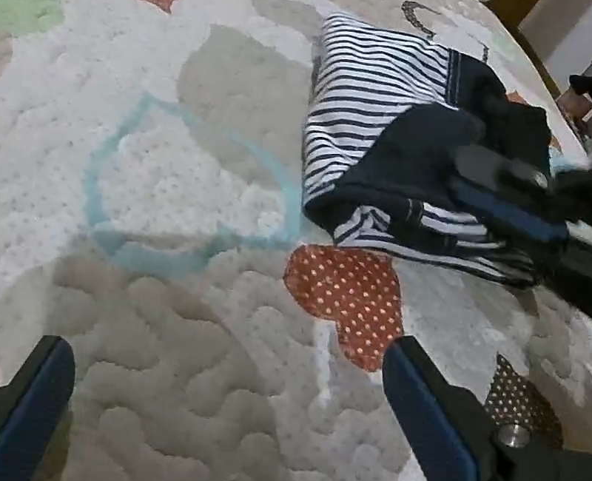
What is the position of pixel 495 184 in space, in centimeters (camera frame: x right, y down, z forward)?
(8.3, -2.2, 17.4)

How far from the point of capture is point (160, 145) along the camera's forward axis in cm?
18.4

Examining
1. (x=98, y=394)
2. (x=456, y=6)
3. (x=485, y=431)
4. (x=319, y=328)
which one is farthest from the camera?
(x=456, y=6)

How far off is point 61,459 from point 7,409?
0.147ft

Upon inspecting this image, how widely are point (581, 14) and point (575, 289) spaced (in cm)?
294.3

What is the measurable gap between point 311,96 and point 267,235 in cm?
10.8

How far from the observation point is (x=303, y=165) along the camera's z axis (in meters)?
0.219

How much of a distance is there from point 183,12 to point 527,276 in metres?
0.260

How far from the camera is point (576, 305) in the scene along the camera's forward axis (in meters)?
0.202

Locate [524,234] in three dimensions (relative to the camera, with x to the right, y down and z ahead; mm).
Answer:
(101, -2, 183)

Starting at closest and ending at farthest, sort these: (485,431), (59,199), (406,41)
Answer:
(485,431) < (59,199) < (406,41)

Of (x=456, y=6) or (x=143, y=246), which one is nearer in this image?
(x=143, y=246)

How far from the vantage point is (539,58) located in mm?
2517

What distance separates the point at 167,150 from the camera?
0.606 ft

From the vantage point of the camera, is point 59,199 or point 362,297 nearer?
point 59,199

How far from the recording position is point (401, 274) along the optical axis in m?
0.211

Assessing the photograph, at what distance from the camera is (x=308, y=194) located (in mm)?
206

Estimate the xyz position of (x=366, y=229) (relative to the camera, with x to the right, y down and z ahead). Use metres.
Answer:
(0.031, -0.004, 0.198)

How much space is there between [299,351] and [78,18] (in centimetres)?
20.2

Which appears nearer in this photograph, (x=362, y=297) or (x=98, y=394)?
(x=98, y=394)

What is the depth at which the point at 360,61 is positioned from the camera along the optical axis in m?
0.237

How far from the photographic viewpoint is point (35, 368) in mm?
89

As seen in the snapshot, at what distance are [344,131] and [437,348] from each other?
11.1cm
